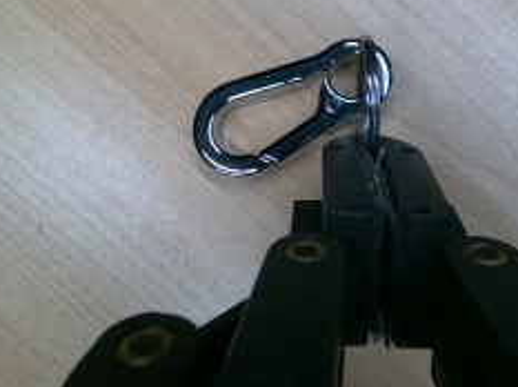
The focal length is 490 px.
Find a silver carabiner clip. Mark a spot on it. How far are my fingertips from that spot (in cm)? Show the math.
Where the fingertips would meet: at (366, 188), depth ≈ 11.2 cm
Silver carabiner clip: at (341, 110), depth ≈ 11.0 cm
Forward = object depth − fingertip depth = 11.0 − 11.2 = -0.2 cm
Right of the fingertips ≈ -0.6 cm
Down from the fingertips ≈ -1.8 cm
Distance = √(forward² + right² + down²) = √((-0.2)² + (-0.6)² + (-1.8)²) = 1.9 cm
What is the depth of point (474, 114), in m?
0.12
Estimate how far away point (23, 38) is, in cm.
12.0
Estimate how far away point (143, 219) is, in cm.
11.6
